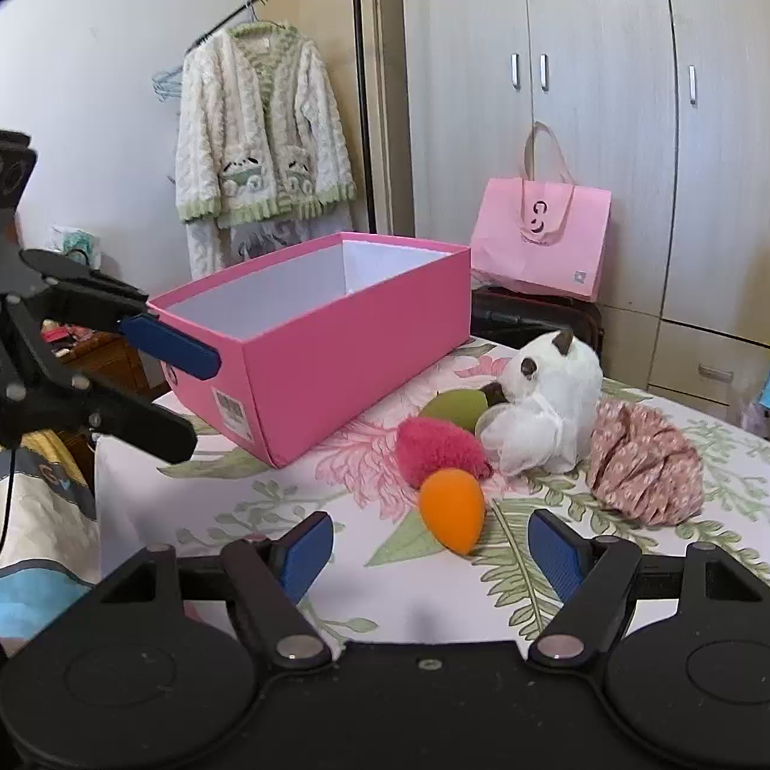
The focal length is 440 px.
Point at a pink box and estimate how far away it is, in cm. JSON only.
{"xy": [318, 327], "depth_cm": 30.9}
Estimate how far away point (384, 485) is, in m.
0.310
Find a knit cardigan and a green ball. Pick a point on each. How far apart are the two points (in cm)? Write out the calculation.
Knit cardigan: pixel (262, 146), depth ≈ 100.8 cm
Green ball: pixel (459, 407), depth ≈ 33.4 cm
Offset in the image plane ≈ 90.7 cm
Depth offset = 100.8 - 33.4 = 67.4 cm
Distance = √(offset in the image plane² + depth offset²) = √(90.7² + 67.4²) = 113.0 cm
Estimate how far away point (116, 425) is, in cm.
12.6
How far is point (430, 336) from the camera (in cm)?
43.6
